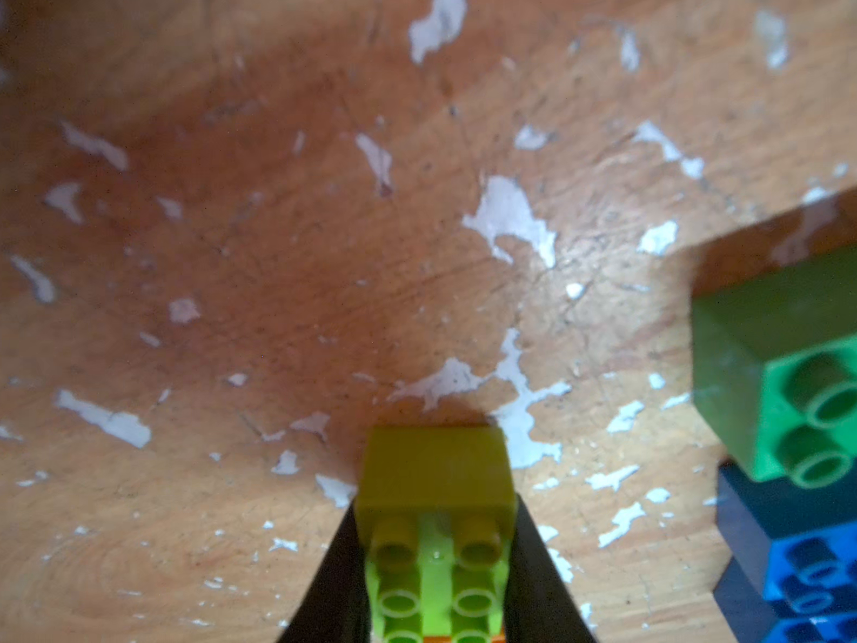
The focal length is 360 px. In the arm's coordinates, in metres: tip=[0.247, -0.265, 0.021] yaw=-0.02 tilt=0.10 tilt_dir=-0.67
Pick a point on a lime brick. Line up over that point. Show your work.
Lime brick: at (435, 477)
Spot straight below the gripper: (439, 514)
Gap right in the picture ≈ -0.002 m
Gap up in the picture ≈ 0.026 m
Picture right, in the arm's axes = (cos(yaw), sin(yaw)) = (cos(-0.02), sin(-0.02)) = (1.000, -0.020)
Picture up, in the arm's axes = (-sin(yaw), cos(yaw)) = (0.020, 1.000)
Move = gap right × picture right + gap up × picture up = -0.002 × (1.000, -0.020) + 0.026 × (0.020, 1.000) = (-0.001, 0.026) m
Goal = tip + move = (0.247, -0.265) + (-0.001, 0.026) = (0.246, -0.239) m
Distance to move = √((-0.001)² + 0.026²) = 0.026 m
Lined up to begin with (within 0.02 m)? 0.026 ≥ 0.02, so no
